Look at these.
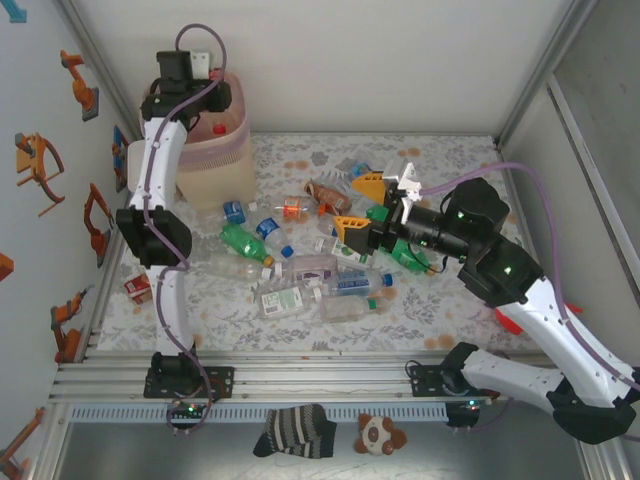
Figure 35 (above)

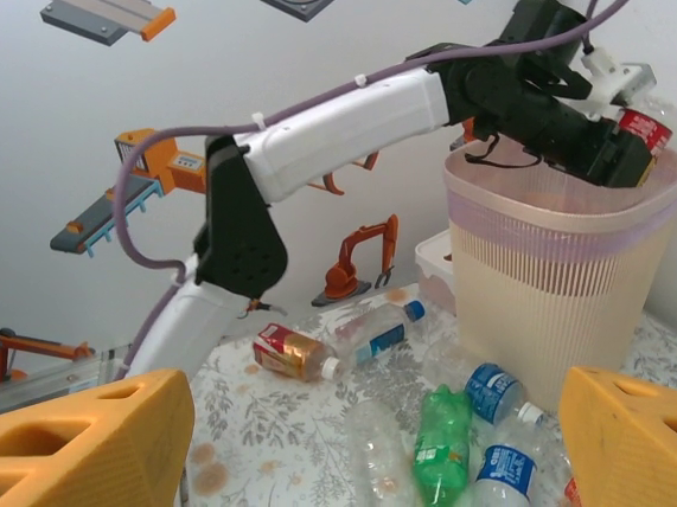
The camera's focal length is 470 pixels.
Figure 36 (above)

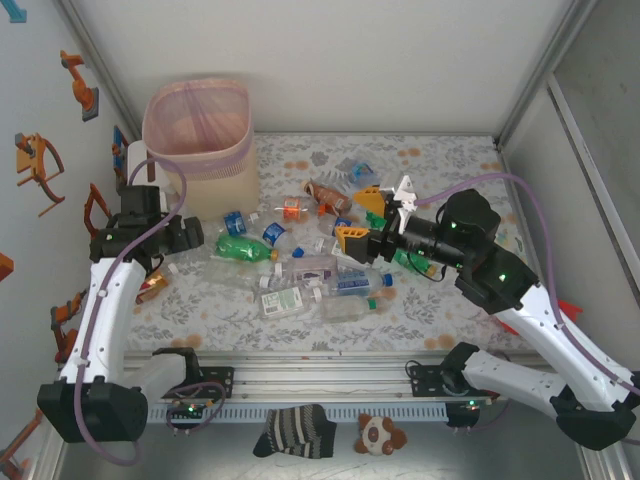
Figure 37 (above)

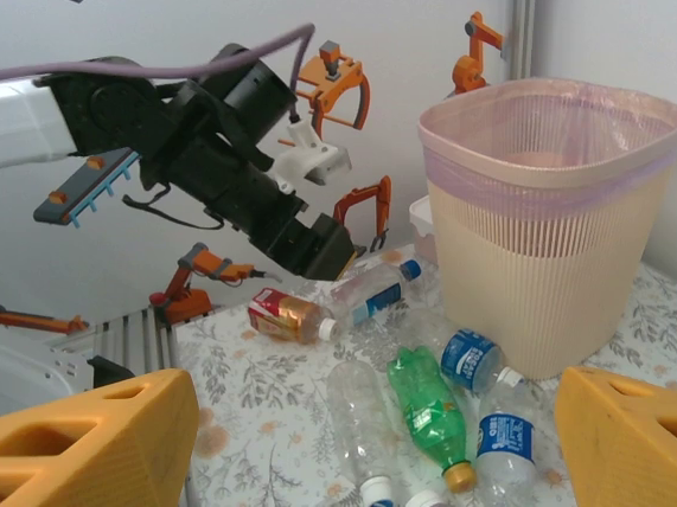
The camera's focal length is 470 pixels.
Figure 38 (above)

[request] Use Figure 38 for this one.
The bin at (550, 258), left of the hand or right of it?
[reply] right
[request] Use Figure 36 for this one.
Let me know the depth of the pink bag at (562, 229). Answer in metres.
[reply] 0.451
